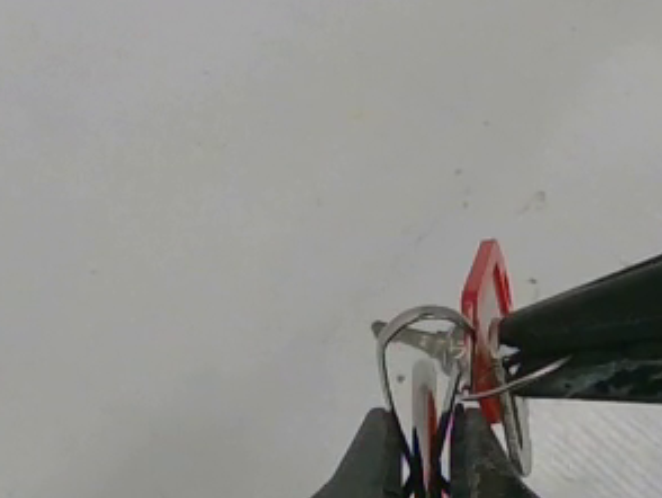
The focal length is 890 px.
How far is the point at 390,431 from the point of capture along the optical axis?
12.6 centimetres

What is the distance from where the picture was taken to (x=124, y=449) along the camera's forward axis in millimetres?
374

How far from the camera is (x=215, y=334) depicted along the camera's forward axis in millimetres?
390

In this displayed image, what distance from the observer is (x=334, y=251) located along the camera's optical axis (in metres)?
0.399

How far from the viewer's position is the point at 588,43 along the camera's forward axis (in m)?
0.428

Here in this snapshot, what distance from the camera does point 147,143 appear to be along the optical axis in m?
0.431

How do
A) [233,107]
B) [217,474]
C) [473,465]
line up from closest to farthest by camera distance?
1. [473,465]
2. [217,474]
3. [233,107]

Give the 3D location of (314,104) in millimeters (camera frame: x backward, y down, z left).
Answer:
(-430, -68, 7)

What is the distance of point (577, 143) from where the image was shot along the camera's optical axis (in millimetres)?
407

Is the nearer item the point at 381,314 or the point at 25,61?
the point at 381,314

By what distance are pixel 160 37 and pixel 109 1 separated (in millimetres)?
36

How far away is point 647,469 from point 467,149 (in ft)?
0.543

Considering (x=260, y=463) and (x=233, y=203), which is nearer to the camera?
(x=260, y=463)

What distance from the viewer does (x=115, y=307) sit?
40.0 cm

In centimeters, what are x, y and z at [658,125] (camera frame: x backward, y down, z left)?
(-40.7, -5.9, -15.5)

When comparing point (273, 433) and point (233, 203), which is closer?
point (273, 433)

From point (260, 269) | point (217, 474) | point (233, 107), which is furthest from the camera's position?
point (233, 107)

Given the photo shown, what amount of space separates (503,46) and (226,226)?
0.160m

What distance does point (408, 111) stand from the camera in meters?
0.424

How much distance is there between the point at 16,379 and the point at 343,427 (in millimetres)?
142

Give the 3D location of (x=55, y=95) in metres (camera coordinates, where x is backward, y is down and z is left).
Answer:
(-0.447, -0.072, 0.130)

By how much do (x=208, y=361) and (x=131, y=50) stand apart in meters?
0.165

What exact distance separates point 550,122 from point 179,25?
18.9 centimetres
